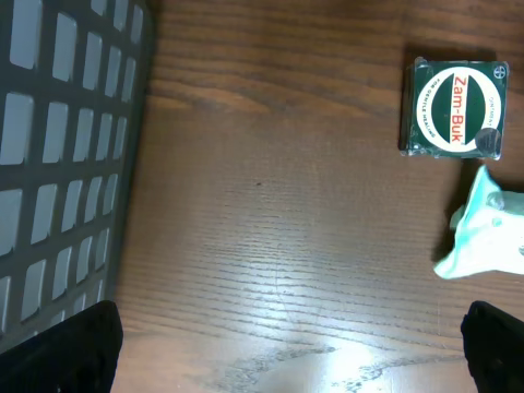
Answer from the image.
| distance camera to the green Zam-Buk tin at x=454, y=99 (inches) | 9.2 |
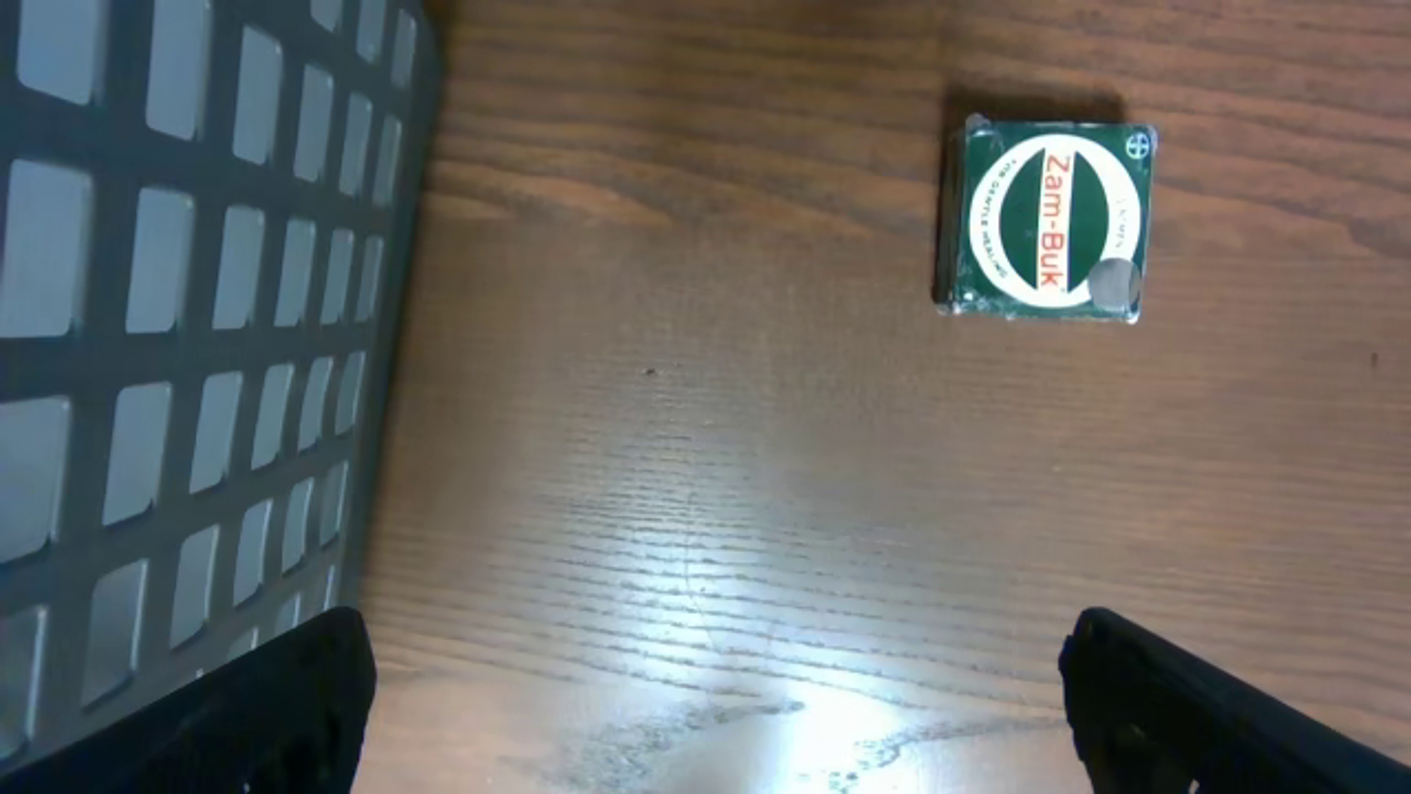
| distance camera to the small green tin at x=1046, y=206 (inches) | 9.2 |
